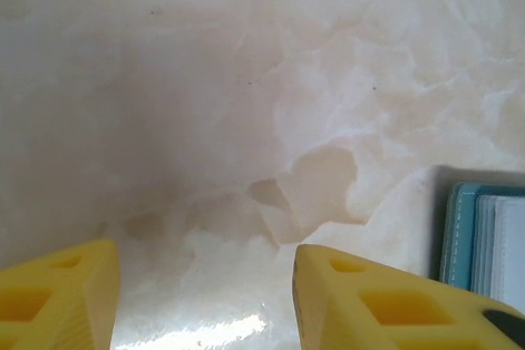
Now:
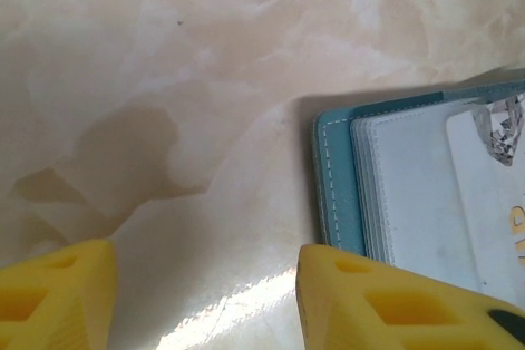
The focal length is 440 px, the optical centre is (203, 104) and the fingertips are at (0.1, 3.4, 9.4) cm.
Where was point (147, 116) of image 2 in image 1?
[341, 154]
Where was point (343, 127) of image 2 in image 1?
[471, 199]
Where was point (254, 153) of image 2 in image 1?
[401, 202]
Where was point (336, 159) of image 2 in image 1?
[462, 223]
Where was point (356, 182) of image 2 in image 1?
[472, 243]
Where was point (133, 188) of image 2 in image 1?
[321, 209]
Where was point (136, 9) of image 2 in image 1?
[349, 71]
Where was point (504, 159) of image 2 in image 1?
out of view
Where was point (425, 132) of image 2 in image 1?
out of view
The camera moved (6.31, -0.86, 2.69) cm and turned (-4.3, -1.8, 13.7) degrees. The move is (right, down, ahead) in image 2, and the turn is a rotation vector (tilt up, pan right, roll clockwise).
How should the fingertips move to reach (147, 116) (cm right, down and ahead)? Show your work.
Match in image 1: (341, 154)
Lens distortion: small
With the camera's turn undone = (341, 154) rotated by (4.3, 1.8, -13.7) degrees = (360, 85)
Parallax in x = 360 - 147 = 213 px
Pixels from centre = 360 - 203 = 157 px
Depth = (focal length * move right - pixels from centre * move ahead) / parallax = (440 * 6.31 - 157 * 2.69) / 213 = (2776.4 - 422.33) / 213 = 2354.07 / 213 = 11.1 cm
Right of the camera = (x - centre x) * depth / focal length = (147 - 203) * 11.1 / 440 = -1.4 cm
Down from the camera = (y - centre y) * depth / focal length = (116 - 104) * 11.1 / 440 = 0.3 cm
Offset = (right, down, depth) - fingertips = (-1.4, 0.3, 11.1) - (0.1, 3.4, 9.4) = (-1.5, -3.1, 1.7) cm
Would closing now pinch that exact spot? no
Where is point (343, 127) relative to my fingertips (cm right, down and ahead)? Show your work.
Match in image 1: (471, 199)
Lens distortion: small
With the camera's turn undone = (471, 199) rotated by (4.3, 1.8, -13.7) degrees = (499, 99)
Parallax in x = 499 - 343 = 156 px
Pixels from centre = 499 - 203 = 296 px
Depth = (focal length * move right - pixels from centre * move ahead) / parallax = (440 * 6.31 - 296 * 2.69) / 156 = (2776.4 - 796.24) / 156 = 1980.16 / 156 = 12.7 cm
Right of the camera = (x - centre x) * depth / focal length = (343 - 203) * 12.7 / 440 = 4.0 cm
Down from the camera = (y - centre y) * depth / focal length = (127 - 104) * 12.7 / 440 = 0.7 cm
Offset = (right, down, depth) - fingertips = (4.0, 0.7, 12.7) - (0.1, 3.4, 9.4) = (3.9, -2.7, 3.3) cm
Would closing now pinch that exact spot? no
